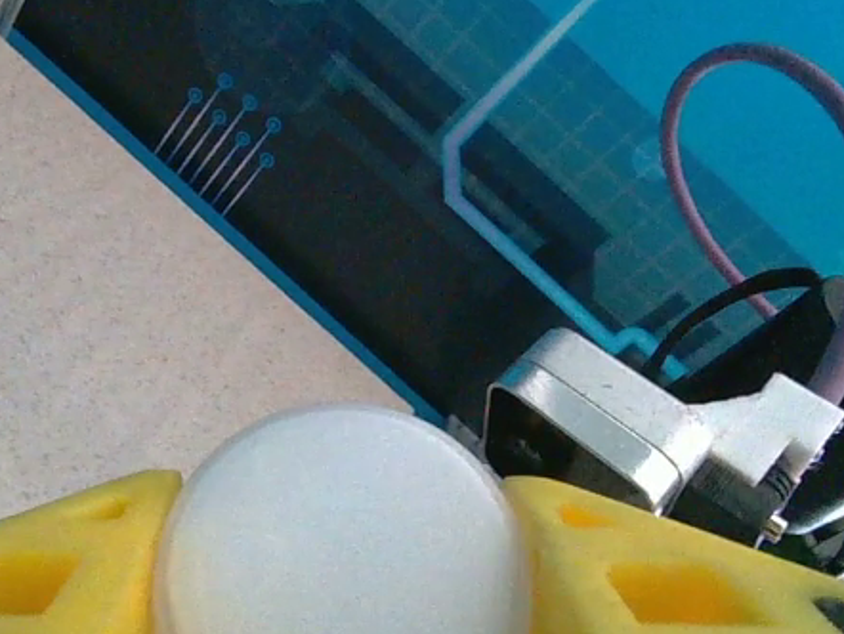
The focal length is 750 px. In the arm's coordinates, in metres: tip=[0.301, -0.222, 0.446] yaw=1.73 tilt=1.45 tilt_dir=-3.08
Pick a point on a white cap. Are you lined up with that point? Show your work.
White cap: at (340, 564)
Spot straight below the gripper: (340, 516)
Offset right in the image ≈ -0.008 m
Offset up in the image ≈ -0.015 m
Image right, in the arm's axes = (cos(yaw), sin(yaw)) = (cos(1.73), sin(1.73)) = (-0.159, 0.987)
Image up, in the arm's axes = (-sin(yaw), cos(yaw)) = (-0.987, -0.159)
Move = offset right * image right + offset up * image up = -0.008 * (-0.159, 0.987) + (-0.015) * (-0.987, -0.159) = (0.016, -0.006) m
Goal = tip + move = (0.301, -0.222) + (0.016, -0.006) = (0.317, -0.228) m
Distance to move = sqrt(0.016^2 + (-0.006)^2) = 0.017 m
Lined up (within 0.02 m)? 0.017 < 0.02, so yes
